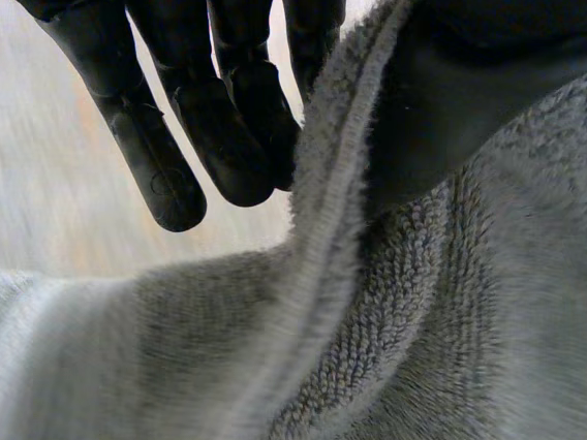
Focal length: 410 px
camera range to pixel (230, 242)	55.9 cm.
pixel (154, 236) camera range	53.9 cm.
camera-to-pixel (42, 165) distance	52.2 cm.
pixel (74, 243) distance from viewpoint	51.6 cm.
